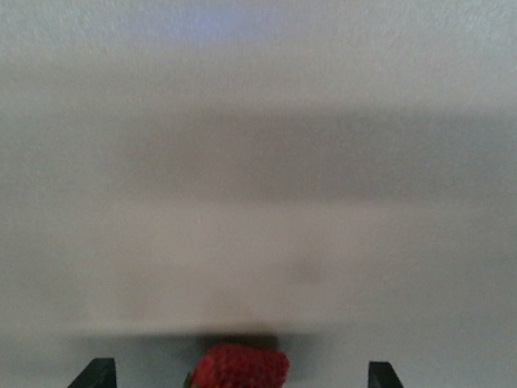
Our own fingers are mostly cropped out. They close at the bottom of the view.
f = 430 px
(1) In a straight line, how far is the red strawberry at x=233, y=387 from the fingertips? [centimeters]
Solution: The distance separating the red strawberry at x=233, y=387 from the fingertips is 1.5 cm.
